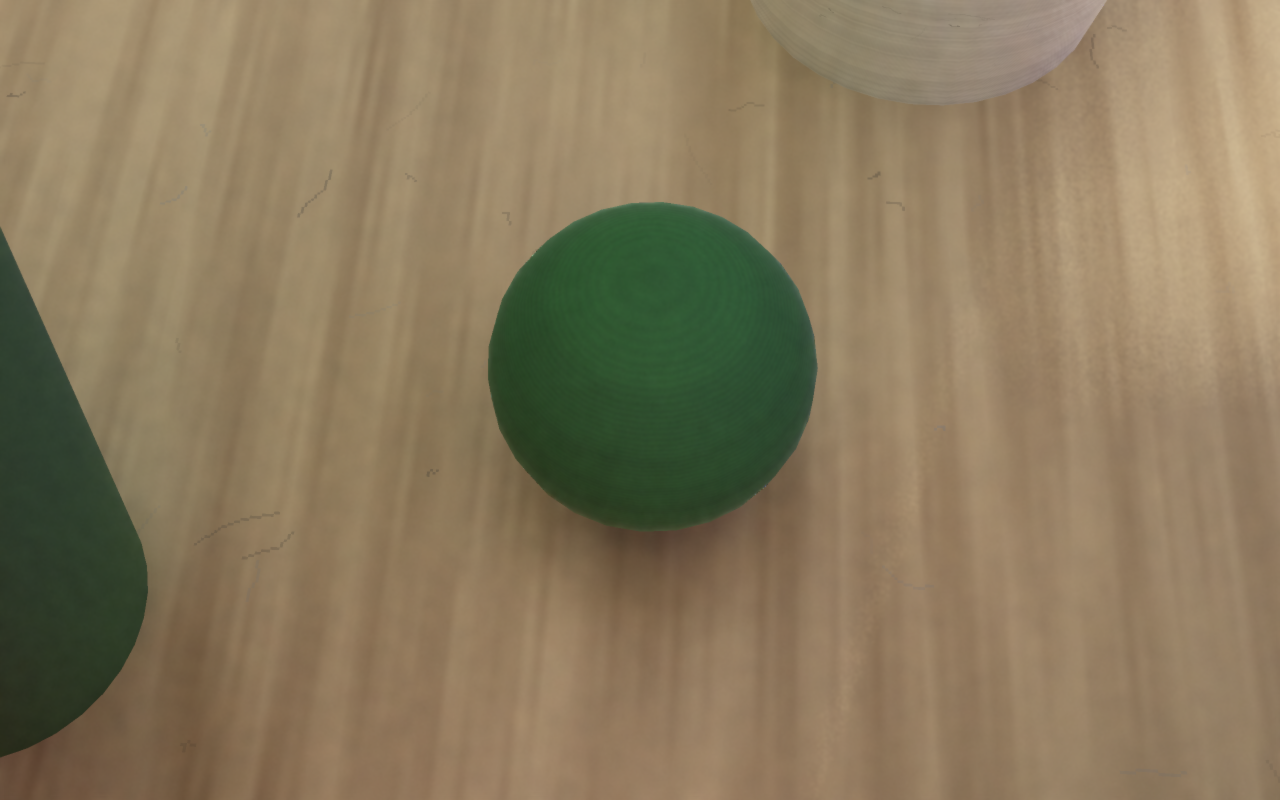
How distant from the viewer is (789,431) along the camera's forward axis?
21.6cm

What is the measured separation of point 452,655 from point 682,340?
2.47 inches

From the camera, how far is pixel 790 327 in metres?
0.21

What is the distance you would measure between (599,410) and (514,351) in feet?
0.05

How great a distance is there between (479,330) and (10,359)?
100 millimetres

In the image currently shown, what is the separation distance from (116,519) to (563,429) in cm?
6.4

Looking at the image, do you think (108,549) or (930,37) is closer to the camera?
(108,549)

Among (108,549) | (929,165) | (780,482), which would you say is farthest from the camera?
(929,165)

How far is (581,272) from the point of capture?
8.21 inches

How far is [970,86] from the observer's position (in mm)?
274

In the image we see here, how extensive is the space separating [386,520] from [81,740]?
0.05 meters

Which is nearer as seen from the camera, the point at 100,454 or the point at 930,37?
the point at 100,454

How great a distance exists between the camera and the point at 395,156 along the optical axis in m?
0.27

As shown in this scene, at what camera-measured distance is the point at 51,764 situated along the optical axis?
22.3cm

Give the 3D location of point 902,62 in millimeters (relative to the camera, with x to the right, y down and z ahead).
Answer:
(45, -58, 268)

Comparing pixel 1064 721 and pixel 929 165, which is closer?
pixel 1064 721

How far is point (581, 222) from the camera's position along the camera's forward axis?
8.62 inches

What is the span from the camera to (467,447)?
9.72 inches

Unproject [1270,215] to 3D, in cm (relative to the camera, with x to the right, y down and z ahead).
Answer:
(10.9, -3.2, 26.8)

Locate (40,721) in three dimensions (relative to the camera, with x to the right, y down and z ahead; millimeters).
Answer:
(-84, 45, 218)

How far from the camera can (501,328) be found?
21.7 centimetres

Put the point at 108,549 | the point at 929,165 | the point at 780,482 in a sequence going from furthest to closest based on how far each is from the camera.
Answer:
the point at 929,165, the point at 780,482, the point at 108,549
